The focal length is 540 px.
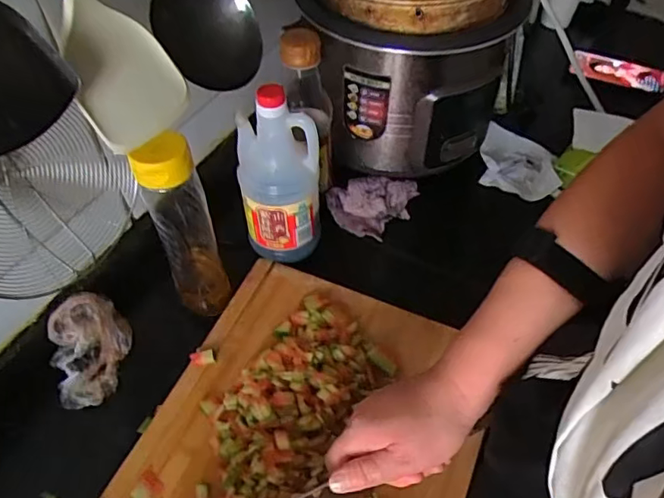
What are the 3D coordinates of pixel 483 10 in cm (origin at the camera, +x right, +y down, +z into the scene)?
(16.0, -25.1, 57.0)

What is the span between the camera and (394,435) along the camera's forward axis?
1.234 ft

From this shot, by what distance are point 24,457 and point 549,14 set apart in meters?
1.00

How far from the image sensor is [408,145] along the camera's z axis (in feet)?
2.18

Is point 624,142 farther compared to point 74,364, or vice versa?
point 74,364

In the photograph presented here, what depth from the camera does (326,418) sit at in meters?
0.50

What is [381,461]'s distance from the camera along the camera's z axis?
0.37m

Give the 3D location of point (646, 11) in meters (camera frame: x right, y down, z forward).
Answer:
(0.568, -0.429, 0.980)

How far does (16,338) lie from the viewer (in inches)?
21.11

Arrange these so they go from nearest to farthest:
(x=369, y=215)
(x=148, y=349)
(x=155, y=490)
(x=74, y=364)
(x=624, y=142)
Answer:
(x=624, y=142) → (x=155, y=490) → (x=74, y=364) → (x=148, y=349) → (x=369, y=215)

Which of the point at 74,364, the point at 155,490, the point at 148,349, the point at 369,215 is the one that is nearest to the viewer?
the point at 155,490

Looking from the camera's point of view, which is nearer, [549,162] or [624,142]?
[624,142]

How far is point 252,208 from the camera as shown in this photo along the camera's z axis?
0.59 m

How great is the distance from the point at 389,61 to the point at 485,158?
0.23 metres

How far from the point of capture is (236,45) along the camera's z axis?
19.12 inches

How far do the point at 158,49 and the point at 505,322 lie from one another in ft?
1.13

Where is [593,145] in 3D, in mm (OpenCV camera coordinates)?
(334, -132, 694)

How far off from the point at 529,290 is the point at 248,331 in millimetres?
315

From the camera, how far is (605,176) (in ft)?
1.19

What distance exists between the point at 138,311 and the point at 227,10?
1.104ft

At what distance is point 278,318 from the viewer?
596 millimetres

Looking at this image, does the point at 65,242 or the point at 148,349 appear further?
the point at 148,349

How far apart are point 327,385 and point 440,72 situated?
35.2cm
